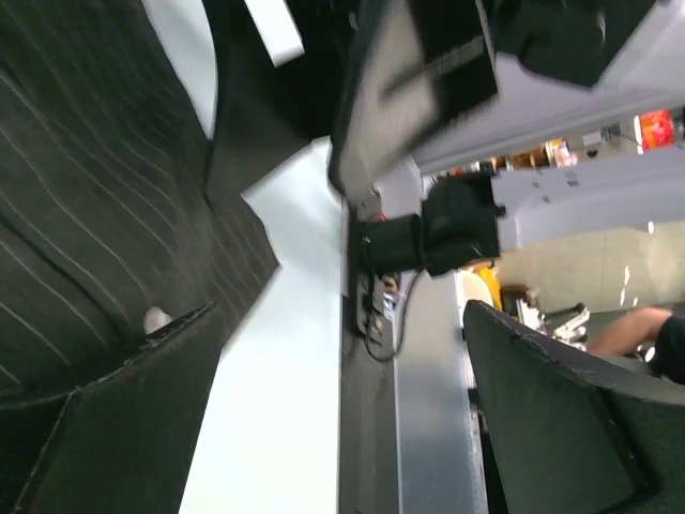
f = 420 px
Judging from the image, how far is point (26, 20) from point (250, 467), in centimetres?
about 24.6 cm
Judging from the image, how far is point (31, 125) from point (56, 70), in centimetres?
about 2.9 cm
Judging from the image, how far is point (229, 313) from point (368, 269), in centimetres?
about 22.3 cm
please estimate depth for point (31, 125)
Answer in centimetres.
about 16.3 cm
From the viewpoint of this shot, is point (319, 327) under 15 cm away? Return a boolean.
false
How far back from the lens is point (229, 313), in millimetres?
about 239 mm
